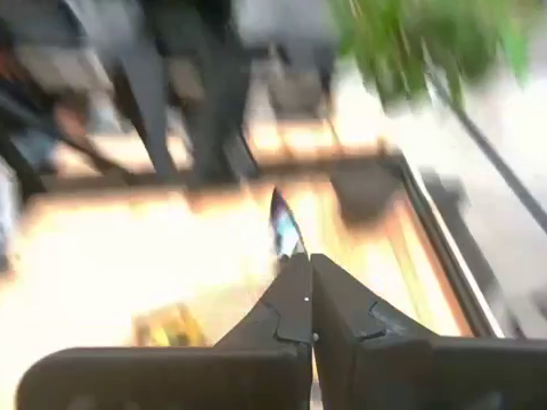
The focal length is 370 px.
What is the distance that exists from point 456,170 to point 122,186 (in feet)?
6.128

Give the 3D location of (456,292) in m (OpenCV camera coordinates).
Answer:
(0.277, 0.132, 0.554)

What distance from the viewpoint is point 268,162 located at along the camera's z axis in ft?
2.560

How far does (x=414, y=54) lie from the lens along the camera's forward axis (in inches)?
15.40

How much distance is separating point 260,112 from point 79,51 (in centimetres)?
10.6

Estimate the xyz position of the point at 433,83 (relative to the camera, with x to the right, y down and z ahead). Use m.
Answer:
(0.183, -0.138, 0.419)

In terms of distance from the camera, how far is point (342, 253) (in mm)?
619

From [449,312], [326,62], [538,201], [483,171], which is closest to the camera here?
[326,62]

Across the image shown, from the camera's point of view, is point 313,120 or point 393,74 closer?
point 313,120

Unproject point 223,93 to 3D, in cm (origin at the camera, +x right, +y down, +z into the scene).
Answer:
(-2.8, -6.4, 21.2)

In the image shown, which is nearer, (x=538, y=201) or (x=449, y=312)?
(x=449, y=312)

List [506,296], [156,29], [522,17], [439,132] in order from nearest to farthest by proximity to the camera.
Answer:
[156,29]
[522,17]
[506,296]
[439,132]

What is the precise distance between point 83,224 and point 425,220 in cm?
62.5

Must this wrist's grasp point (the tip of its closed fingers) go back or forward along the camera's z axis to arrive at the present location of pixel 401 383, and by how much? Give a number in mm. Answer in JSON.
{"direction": "back", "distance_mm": 63}

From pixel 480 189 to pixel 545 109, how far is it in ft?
3.550

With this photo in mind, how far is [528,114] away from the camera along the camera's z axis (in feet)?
7.977

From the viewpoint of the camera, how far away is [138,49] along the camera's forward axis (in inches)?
7.92

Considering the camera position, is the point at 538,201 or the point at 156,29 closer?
the point at 156,29

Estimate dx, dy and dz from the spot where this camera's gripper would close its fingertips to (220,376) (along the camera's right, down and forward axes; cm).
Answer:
(-1.6, -0.3, -7.4)

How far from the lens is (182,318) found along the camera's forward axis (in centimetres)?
47.9

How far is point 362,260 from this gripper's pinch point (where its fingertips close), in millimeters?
523

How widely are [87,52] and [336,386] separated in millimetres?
207

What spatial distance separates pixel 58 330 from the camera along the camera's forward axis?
53.4 cm

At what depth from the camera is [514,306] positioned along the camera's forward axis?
1.436m

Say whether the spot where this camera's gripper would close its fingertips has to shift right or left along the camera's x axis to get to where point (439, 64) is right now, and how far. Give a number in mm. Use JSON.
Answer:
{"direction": "right", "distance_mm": 172}

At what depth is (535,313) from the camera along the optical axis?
4.629 feet

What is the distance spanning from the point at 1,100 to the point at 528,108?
2.914 metres
